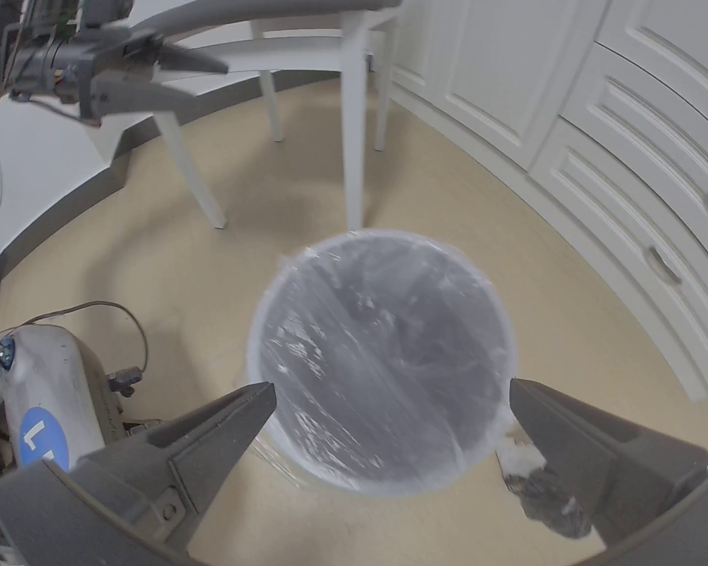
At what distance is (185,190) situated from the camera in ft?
2.142

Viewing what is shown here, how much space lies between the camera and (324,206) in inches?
23.66

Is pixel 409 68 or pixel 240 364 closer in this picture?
pixel 240 364

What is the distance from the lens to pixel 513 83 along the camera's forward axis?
0.427 meters

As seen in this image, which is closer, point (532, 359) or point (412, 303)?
point (412, 303)

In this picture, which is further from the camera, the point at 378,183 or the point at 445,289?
the point at 378,183

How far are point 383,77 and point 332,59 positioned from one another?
38.9 cm

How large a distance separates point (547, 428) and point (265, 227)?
1.980 ft

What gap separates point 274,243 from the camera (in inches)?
21.79

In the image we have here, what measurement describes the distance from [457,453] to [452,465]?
0.033 feet

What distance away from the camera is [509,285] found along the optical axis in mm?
485

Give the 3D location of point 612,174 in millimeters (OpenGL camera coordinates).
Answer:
(537, 218, -335)

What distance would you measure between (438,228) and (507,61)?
462mm

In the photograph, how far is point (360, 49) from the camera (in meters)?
0.206

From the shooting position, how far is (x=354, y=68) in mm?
227

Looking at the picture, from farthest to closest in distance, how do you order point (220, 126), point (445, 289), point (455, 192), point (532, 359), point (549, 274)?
point (220, 126) > point (455, 192) > point (549, 274) > point (532, 359) > point (445, 289)

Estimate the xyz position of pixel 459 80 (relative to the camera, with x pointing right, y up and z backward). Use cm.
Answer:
(29.2, 58.5, -55.5)

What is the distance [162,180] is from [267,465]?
840 millimetres

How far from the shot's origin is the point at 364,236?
9.90 inches

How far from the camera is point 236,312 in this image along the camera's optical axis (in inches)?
18.82

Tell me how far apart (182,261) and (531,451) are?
0.765 meters

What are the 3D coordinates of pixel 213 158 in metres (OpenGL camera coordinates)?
(-0.465, 0.388, -0.720)

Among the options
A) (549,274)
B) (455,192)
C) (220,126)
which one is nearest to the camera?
(549,274)
